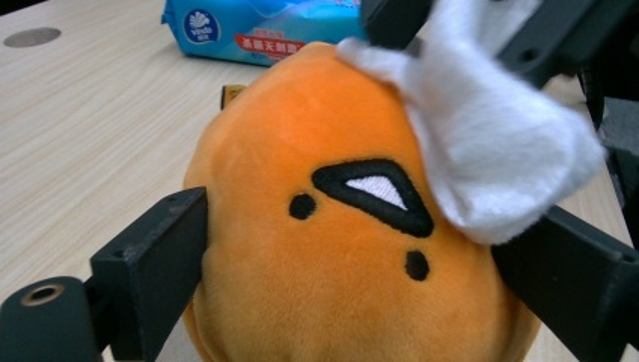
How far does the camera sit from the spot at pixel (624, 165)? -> 1.177 m
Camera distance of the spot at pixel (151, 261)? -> 0.063 m
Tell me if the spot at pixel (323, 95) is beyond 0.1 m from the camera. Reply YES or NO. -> NO
